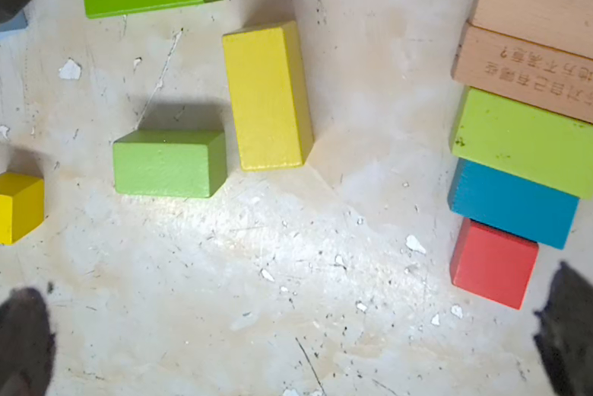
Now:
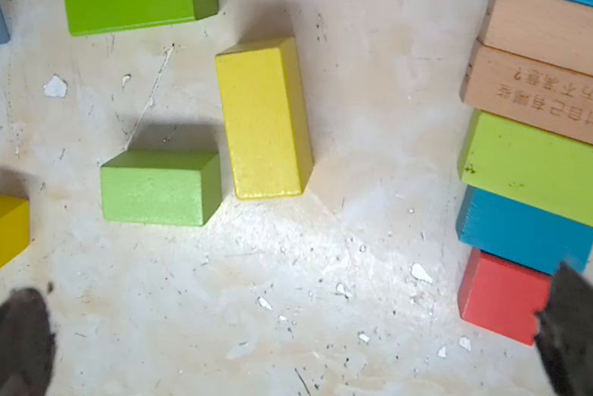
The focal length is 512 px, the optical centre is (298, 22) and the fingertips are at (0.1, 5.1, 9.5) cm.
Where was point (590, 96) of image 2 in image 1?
[571, 72]
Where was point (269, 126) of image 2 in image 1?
[272, 101]
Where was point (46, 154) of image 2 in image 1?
[61, 135]
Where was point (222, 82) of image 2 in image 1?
[228, 63]
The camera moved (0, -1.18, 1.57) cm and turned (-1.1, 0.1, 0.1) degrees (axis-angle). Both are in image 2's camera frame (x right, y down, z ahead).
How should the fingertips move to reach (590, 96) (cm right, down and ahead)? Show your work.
Match in image 1: (571, 72)
Lens distortion: small
Without the rotation = (571, 72) rotated by (1.1, -0.1, -0.1) degrees = (569, 62)
Disparity in y = 62 - 96 = -34 px
Pixels from centre = 62 - 22 = 40 px
Depth = (focal length · move down - pixels from centre · move ahead) / disparity = (512 · (-1.18) - 40 · 1.57) / (-34) = (-604.16 - 62.8) / (-34) = -666.96 / (-34) = 19.6 cm
Right of the camera ≈ 11.2 cm
Down from the camera ≈ 2.6 cm
From the fingertips = (right, down, depth) - fingertips = (11.2, 2.6, 19.6) - (0.1, 5.1, 9.5) = (11.1, -2.5, 10.1) cm
Would the fingertips close on that exact spot? no
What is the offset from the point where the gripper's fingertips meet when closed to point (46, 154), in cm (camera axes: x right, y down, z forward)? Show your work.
Match in image 1: (61, 135)
Lens distortion: small
Without the rotation = (61, 135) rotated by (1.1, -0.1, -0.1) degrees = (61, 125)
Disparity in y = 125 - 154 = -29 px
Pixels from centre = 125 - 22 = 103 px
Depth = (focal length · move down - pixels from centre · move ahead) / disparity = (512 · (-1.18) - 103 · 1.57) / (-29) = (-604.16 - 161.71) / (-29) = -765.87 / (-29) = 26.4 cm
Right of the camera ≈ -13.0 cm
Down from the camera ≈ 6.4 cm
From the fingertips = (right, down, depth) - fingertips = (-13.0, 6.4, 26.4) - (0.1, 5.1, 9.5) = (-13.1, 1.3, 16.9) cm
Would the fingertips close on that exact spot? no
